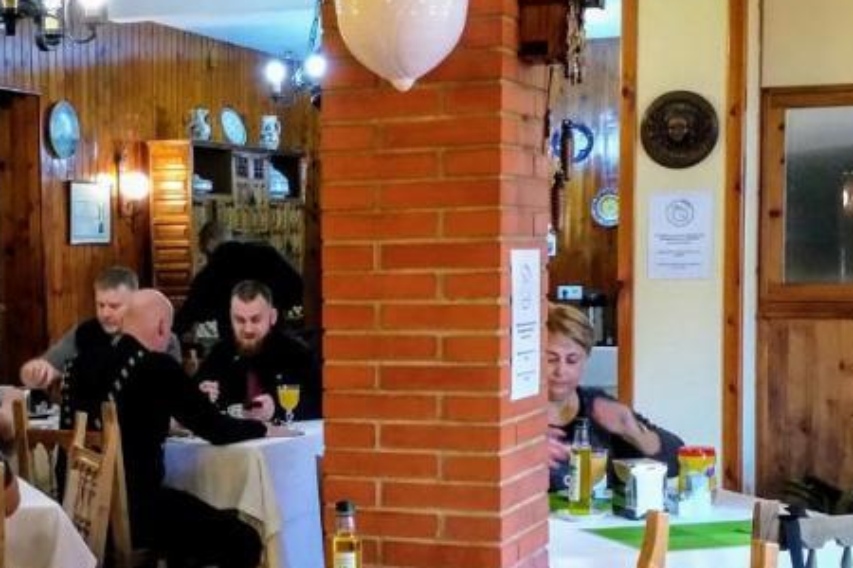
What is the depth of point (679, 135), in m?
6.508
